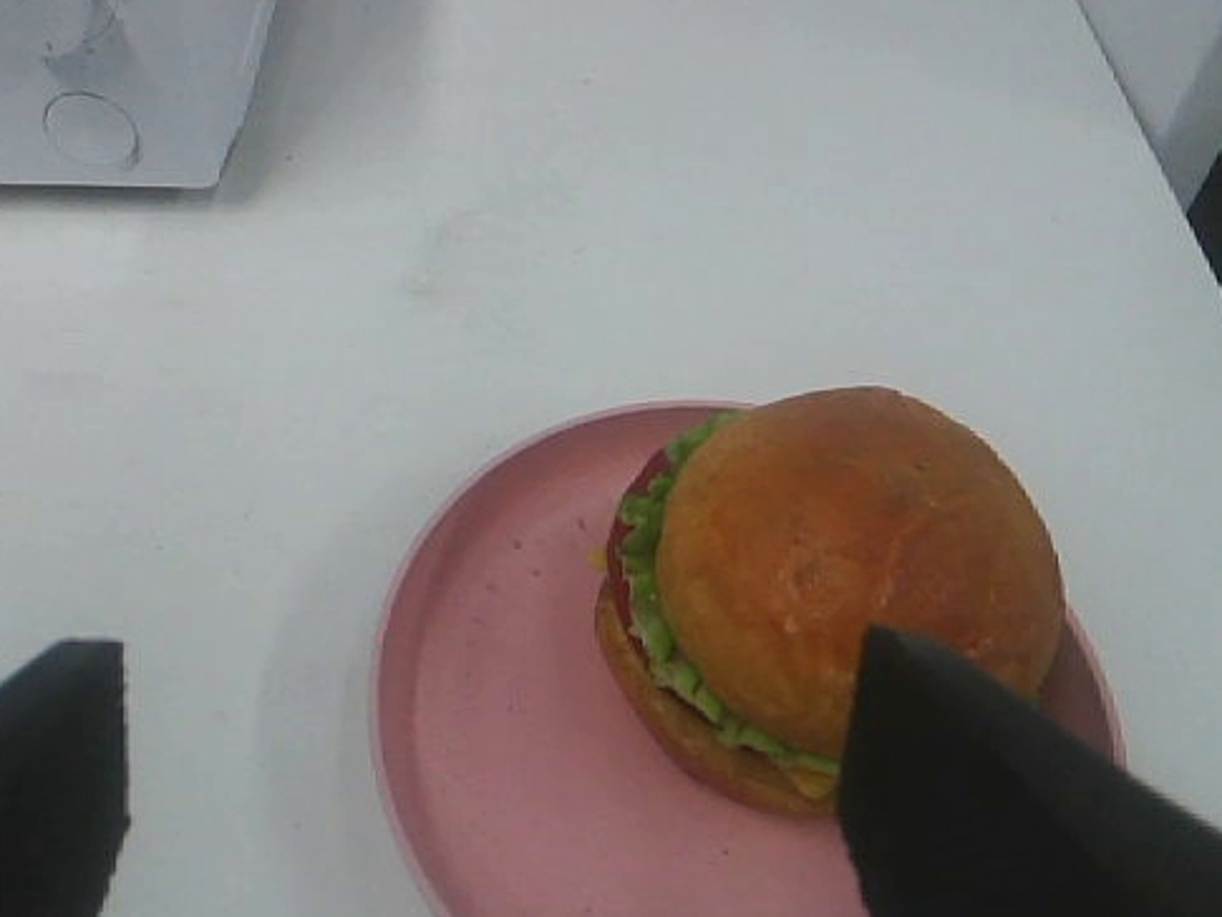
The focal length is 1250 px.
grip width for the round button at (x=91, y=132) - 3 centimetres
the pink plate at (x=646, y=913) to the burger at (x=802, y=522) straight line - 12 centimetres
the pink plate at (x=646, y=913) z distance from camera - 35 centimetres
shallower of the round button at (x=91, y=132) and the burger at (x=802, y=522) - The burger
